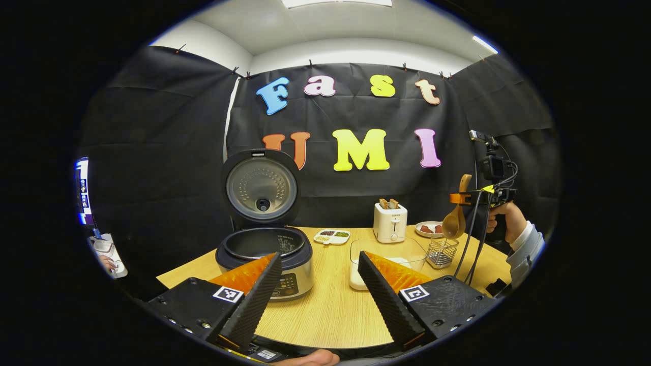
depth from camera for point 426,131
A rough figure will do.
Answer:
Its depth is about 82 centimetres.
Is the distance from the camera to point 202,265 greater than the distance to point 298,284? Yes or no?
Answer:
Yes
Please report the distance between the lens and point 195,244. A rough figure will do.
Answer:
71 centimetres from the camera.
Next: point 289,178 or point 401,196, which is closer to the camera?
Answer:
That's point 289,178.
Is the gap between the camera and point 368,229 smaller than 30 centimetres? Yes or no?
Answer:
No
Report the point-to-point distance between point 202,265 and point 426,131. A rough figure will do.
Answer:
Estimated: 133 centimetres.
